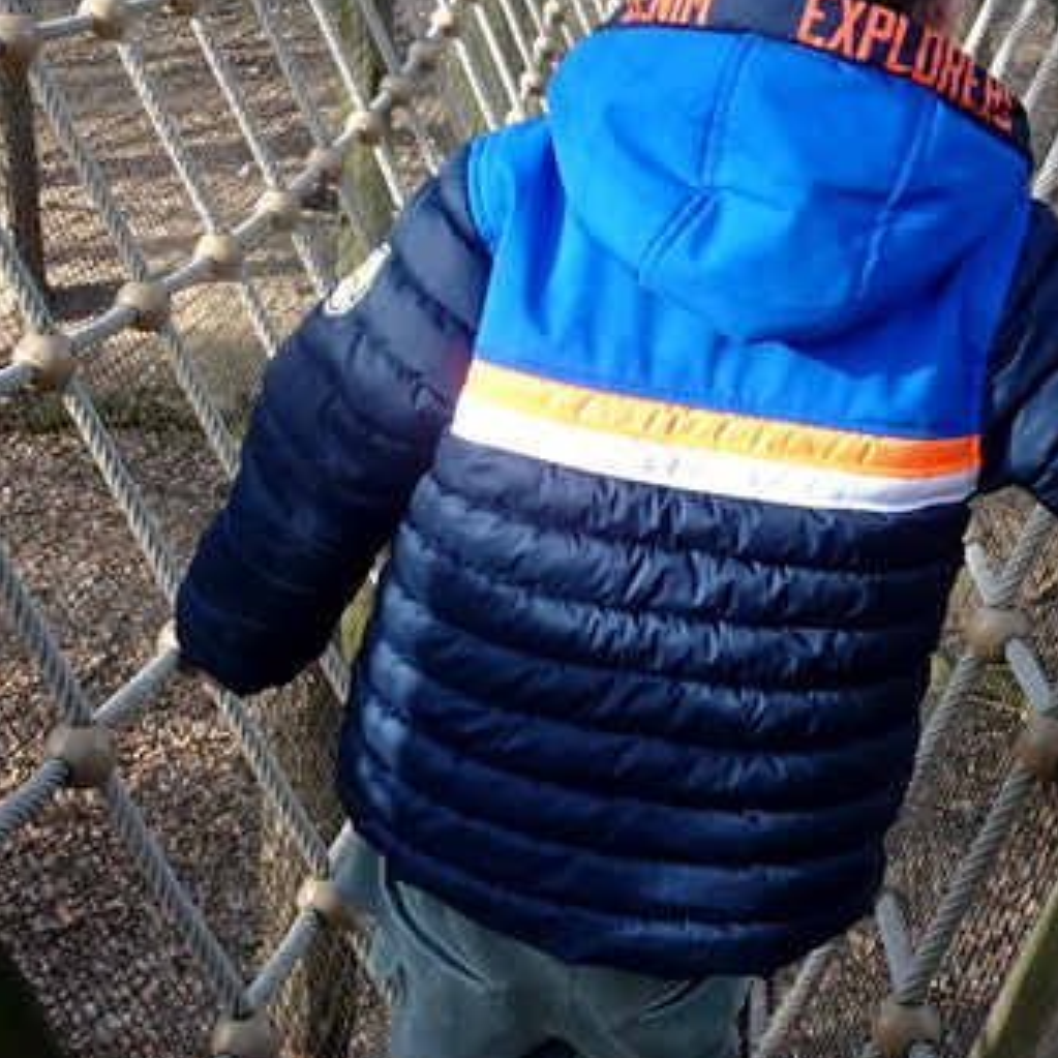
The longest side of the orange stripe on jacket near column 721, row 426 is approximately 26cm.
